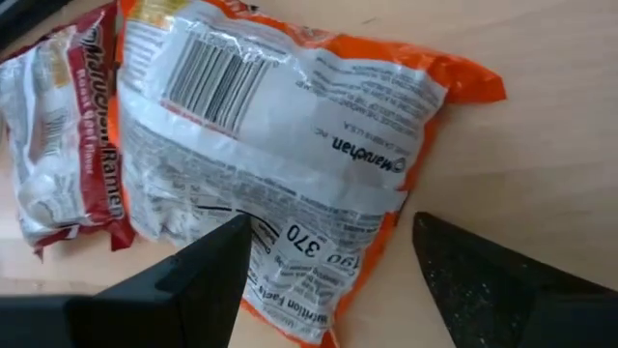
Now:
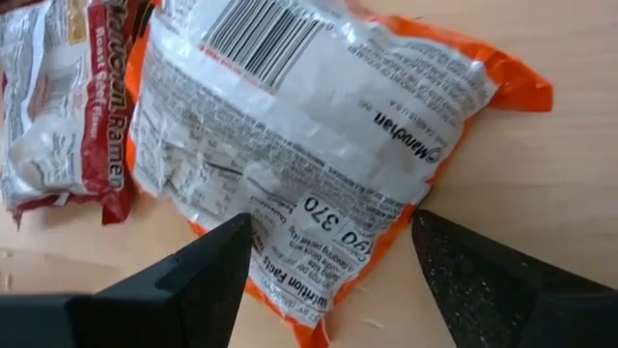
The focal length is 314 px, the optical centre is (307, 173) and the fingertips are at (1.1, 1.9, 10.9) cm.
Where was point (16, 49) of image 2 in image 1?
[12, 98]
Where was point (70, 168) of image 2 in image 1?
[74, 204]
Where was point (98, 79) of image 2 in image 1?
[86, 118]
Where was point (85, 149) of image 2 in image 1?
[84, 185]
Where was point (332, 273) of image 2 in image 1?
[325, 291]
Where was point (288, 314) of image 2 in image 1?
[292, 335]
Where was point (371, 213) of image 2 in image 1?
[349, 231]
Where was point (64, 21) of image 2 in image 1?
[48, 67]
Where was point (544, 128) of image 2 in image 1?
[507, 113]
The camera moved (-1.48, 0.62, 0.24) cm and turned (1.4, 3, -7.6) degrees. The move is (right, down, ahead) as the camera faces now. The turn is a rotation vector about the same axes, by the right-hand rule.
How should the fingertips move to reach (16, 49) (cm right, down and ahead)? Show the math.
Same point in image 1: (12, 98)
Lens distortion: small
Corrected for the turn = (12, 98) rotated by (-1.4, -3, 7.6) degrees = (-5, 61)
Disparity in x = -5 − 16 = -21 px
Pixels from centre = -5 − 307 = -312 px
Depth = (focal length × move right − pixels from centre × move ahead) ÷ disparity = (314 × (-1.48) − (-312) × 0.24) ÷ (-21) = (-464.72 − (-74.88)) ÷ (-21) = -389.84 ÷ (-21) = 18.6 cm
Right of the camera ≈ -17.4 cm
Down from the camera ≈ -7.4 cm
From the fingertips = (right, down, depth) − fingertips = (-17.4, -7.4, 18.6) − (1.1, 1.9, 10.9) = (-18.5, -9.3, 7.7) cm
Between the fingers? no
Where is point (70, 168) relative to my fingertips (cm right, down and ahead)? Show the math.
Same point in image 1: (74, 204)
Lens distortion: small
Corrected for the turn = (74, 204) rotated by (-1.4, -3, 7.6) degrees = (44, 180)
Disparity in x = 44 − 70 = -26 px
Pixels from centre = 44 − 307 = -263 px
Depth = (focal length × move right − pixels from centre × move ahead) ÷ disparity = (314 × (-1.48) − (-263) × 0.24) ÷ (-26) = (-464.72 − (-63.12)) ÷ (-26) = -401.6 ÷ (-26) = 15.4 cm
Right of the camera = (x − centre x) × depth ÷ focal length = (70 − 307) × 15.4 ÷ 314 = -11.6 cm
Down from the camera = (y − centre y) × depth ÷ focal length = (168 − 173) × 15.4 ÷ 314 = -0.2 cm
From the fingertips = (right, down, depth) − fingertips = (-11.6, -0.2, 15.4) − (1.1, 1.9, 10.9) = (-12.7, -2.1, 4.5) cm
Between the fingers? no
